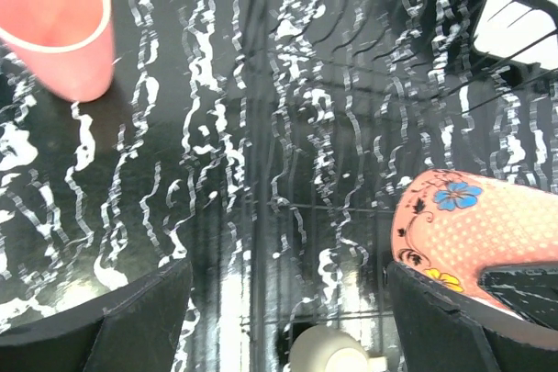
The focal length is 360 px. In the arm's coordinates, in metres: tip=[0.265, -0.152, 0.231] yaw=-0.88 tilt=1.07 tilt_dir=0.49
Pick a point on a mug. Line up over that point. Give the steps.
Mug: pixel (331, 366)
Going straight down, the gripper lands at: (217, 277)
Gap right in the picture ≈ 0.088 m
Gap up in the picture ≈ -0.074 m
Picture right, in the arm's axes = (cos(yaw), sin(yaw)) = (cos(-0.88), sin(-0.88)) = (0.637, -0.771)
Picture up, in the arm's axes = (-sin(yaw), cos(yaw)) = (0.771, 0.637)
Move = gap right · picture right + gap up · picture up = 0.088 · (0.637, -0.771) + (-0.074) · (0.771, 0.637) = (-0.001, -0.115) m
Goal = tip + move = (0.265, -0.152) + (-0.001, -0.115) = (0.264, -0.267) m
Distance to move = √((-0.001)² + (-0.115)²) = 0.115 m
Already lined up (within 0.02 m)? 0.115 ≥ 0.02, so no
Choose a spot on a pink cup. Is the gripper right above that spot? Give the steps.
Pink cup: pixel (61, 39)
Going straight down, the gripper lands at: (217, 277)
Gap right in the picture ≈ -0.150 m
Gap up in the picture ≈ 0.209 m
Picture right, in the arm's axes = (cos(yaw), sin(yaw)) = (cos(-0.88), sin(-0.88)) = (0.637, -0.771)
Picture up, in the arm's axes = (-sin(yaw), cos(yaw)) = (0.771, 0.637)
Move = gap right · picture right + gap up · picture up = -0.150 · (0.637, -0.771) + 0.209 · (0.771, 0.637) = (0.066, 0.249) m
Goal = tip + move = (0.265, -0.152) + (0.066, 0.249) = (0.331, 0.097) m
Distance to move = √(0.066² + 0.249²) = 0.258 m
Lined up (within 0.02 m)? 0.258 ≥ 0.02, so no
